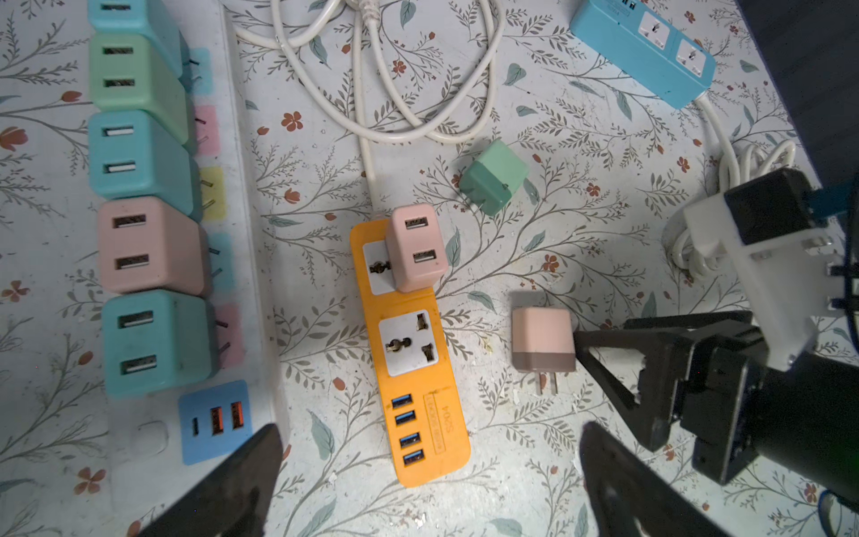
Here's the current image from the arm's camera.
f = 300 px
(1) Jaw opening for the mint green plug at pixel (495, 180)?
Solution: 5.0 centimetres
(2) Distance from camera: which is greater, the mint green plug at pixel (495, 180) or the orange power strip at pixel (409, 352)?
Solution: the mint green plug
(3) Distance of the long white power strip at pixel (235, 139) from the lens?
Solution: 20.0 centimetres
